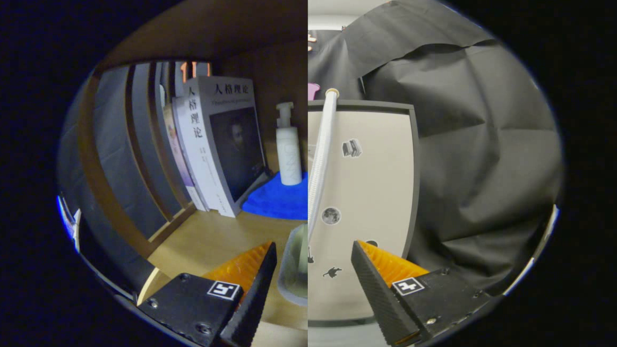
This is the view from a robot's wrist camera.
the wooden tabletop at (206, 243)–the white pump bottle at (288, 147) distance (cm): 24
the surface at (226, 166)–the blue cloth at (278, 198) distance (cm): 10
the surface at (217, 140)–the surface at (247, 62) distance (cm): 23
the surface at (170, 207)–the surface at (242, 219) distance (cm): 15
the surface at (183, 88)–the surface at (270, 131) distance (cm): 21
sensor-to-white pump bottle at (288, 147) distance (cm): 32
